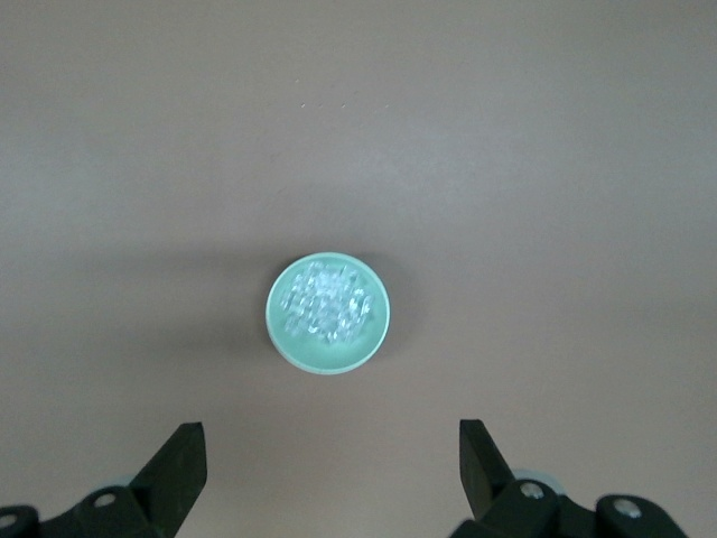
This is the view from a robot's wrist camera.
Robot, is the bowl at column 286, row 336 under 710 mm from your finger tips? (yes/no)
Yes
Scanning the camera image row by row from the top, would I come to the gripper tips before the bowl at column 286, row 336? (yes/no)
No.
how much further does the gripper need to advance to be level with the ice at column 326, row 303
Roughly 0.336 m ahead of the tips.
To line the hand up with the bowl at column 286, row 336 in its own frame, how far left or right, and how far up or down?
Go 0.071 m to the left and 0.053 m down.
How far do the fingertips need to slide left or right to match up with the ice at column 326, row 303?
Around 0.026 m to the left.
